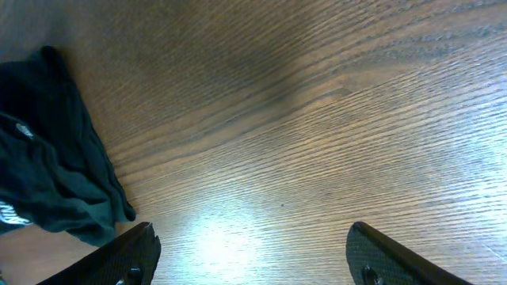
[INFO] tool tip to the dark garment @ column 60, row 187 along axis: 14.4 cm
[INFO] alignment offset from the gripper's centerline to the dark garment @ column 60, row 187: 19.6 cm to the left; 7.9 cm down
